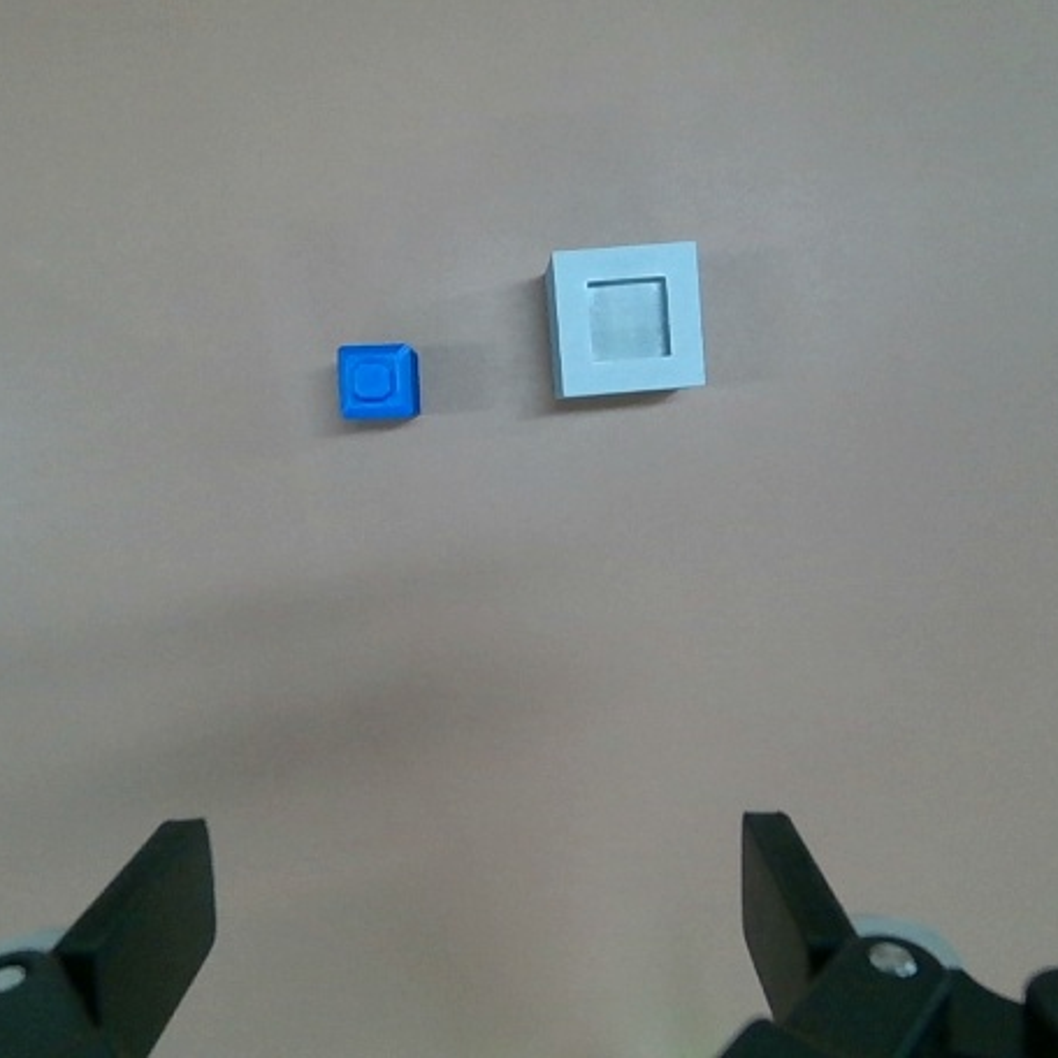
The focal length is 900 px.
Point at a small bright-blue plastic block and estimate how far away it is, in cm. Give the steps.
Position in the image: (374, 372)
Edge pixels: (339, 381), (418, 381)
Apparent size = 418 - 339 = 79 px
Physical size ≈ 4.9 cm
Depth = focal length * physical size / apparent size = 900 * 4.9 / 79 = 55.8 cm
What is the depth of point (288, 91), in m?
0.612
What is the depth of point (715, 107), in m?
0.628
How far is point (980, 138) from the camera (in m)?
0.639
